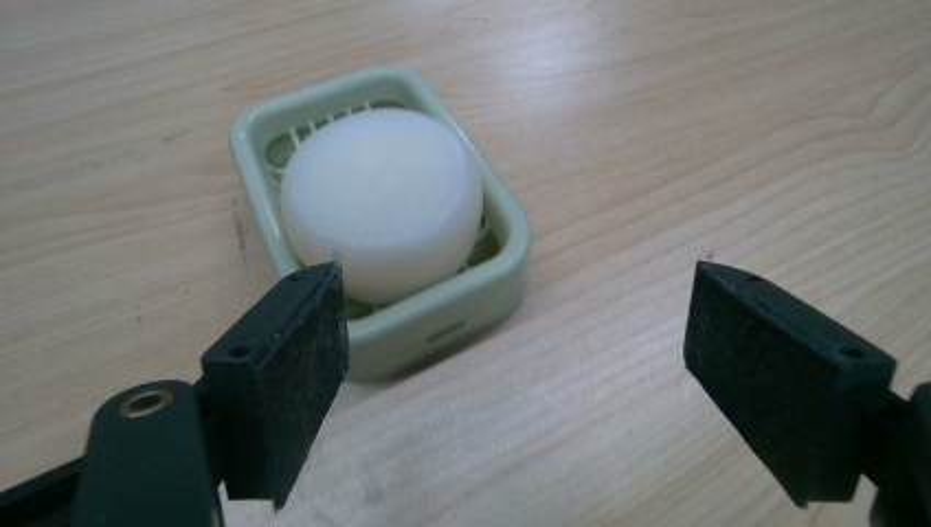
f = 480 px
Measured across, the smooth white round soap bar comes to 2.5in.
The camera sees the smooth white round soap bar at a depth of 5.9in.
